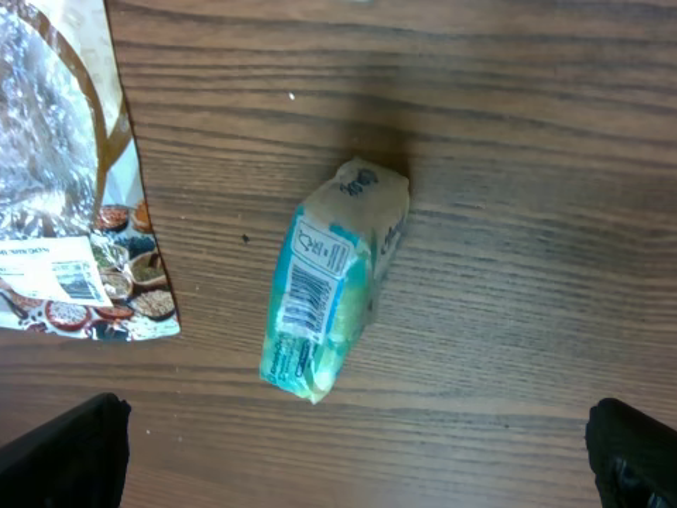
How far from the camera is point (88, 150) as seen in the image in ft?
0.618

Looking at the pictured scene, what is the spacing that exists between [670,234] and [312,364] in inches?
5.11

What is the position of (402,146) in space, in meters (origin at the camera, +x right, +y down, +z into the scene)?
(0.023, -0.038, 0.161)

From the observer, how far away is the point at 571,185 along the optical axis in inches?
5.90

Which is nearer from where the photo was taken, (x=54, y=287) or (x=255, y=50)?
(x=255, y=50)

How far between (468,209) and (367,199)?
4.8 centimetres

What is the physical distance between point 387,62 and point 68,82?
0.390ft

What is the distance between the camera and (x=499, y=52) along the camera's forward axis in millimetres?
138

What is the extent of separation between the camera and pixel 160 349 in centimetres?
25.6

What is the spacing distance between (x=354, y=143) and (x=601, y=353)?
0.424ft

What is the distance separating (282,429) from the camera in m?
0.261

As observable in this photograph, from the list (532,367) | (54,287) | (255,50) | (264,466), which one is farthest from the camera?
(264,466)

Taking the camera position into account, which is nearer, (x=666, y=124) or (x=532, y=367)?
(x=666, y=124)

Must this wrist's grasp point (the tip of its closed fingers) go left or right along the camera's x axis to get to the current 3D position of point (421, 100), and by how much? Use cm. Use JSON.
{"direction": "right", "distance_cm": 2.1}

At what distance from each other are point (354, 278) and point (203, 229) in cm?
10.1

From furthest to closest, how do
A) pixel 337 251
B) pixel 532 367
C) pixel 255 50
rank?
1. pixel 532 367
2. pixel 255 50
3. pixel 337 251

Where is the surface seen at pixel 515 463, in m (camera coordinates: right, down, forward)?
(0.088, 0.104, 0.222)

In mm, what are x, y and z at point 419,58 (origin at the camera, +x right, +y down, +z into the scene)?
(26, -63, 146)

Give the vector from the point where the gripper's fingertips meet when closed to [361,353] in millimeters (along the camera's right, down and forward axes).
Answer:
(5, 12, 121)

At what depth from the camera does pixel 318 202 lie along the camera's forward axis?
12.9cm

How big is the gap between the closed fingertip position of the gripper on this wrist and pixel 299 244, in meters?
0.055

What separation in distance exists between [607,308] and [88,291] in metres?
0.222

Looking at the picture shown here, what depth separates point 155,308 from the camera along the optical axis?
22.8 centimetres

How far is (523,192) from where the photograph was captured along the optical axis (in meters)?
0.156

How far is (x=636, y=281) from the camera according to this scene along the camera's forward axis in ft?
0.521

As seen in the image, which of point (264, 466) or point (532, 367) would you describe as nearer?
point (532, 367)

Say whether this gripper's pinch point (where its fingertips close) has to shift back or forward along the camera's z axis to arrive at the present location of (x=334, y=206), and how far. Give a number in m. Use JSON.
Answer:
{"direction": "forward", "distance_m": 0.034}
